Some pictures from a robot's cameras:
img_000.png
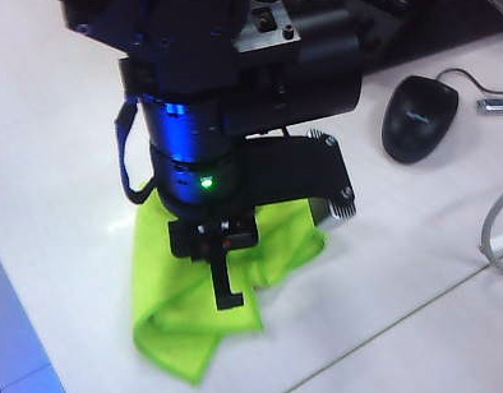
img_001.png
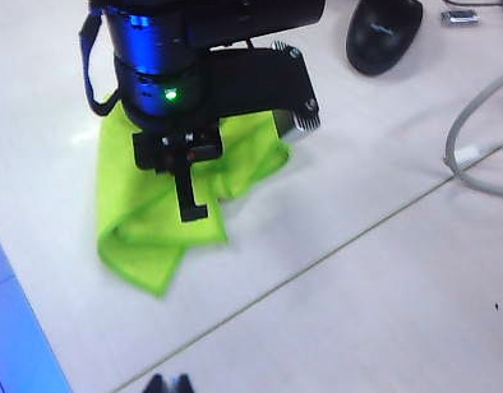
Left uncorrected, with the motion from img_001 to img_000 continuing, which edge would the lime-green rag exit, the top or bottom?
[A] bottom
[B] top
A
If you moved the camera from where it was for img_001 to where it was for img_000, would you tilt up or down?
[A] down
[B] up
B
